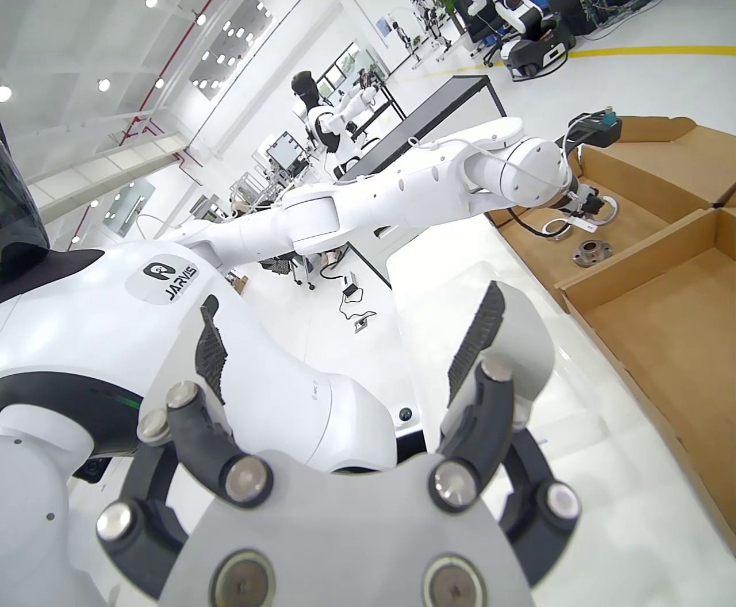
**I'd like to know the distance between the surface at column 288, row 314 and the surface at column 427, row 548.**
131.6 inches.

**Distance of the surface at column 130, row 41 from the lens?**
141.1 inches.

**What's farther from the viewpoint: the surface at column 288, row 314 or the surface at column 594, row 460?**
The surface at column 288, row 314.

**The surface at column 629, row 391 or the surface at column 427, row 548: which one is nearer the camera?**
The surface at column 427, row 548.

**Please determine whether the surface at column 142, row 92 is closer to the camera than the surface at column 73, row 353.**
No.

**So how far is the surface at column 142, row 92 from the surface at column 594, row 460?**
271.6 inches.

